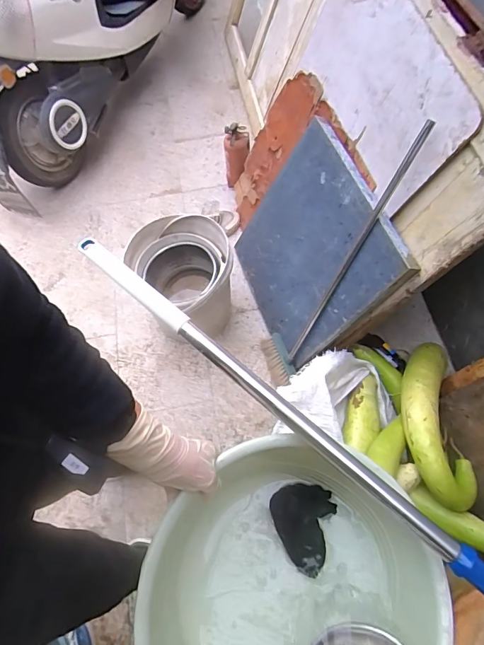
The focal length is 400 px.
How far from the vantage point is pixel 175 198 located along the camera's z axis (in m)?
1.56

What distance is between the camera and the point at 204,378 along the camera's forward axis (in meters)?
1.27

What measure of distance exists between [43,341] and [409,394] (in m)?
0.87

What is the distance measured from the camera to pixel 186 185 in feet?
5.31

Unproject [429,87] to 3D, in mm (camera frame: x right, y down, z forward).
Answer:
(383, -482, 825)

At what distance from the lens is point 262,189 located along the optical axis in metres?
1.37

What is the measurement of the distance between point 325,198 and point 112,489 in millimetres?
990

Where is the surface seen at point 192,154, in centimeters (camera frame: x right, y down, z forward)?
(-20.4, -68.9, 165.0)

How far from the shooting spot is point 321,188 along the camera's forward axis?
41.58 inches

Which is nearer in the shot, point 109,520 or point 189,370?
point 109,520

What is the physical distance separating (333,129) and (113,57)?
97.2 cm

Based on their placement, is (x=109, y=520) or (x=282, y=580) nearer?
(x=282, y=580)

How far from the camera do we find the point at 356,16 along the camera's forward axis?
1021 mm

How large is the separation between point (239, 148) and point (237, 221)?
0.24 m

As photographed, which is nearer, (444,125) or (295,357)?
(444,125)

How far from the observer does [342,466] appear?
0.48 metres

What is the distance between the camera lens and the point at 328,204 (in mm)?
1037

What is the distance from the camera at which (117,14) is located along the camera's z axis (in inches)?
58.35

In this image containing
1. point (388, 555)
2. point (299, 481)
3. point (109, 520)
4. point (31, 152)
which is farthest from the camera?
point (31, 152)

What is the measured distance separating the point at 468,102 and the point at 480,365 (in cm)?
60.2

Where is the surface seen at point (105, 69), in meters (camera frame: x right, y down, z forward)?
(-0.502, -0.927, 1.475)

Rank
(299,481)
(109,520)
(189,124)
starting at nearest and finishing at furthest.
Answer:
(299,481), (109,520), (189,124)

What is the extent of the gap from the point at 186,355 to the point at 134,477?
389mm
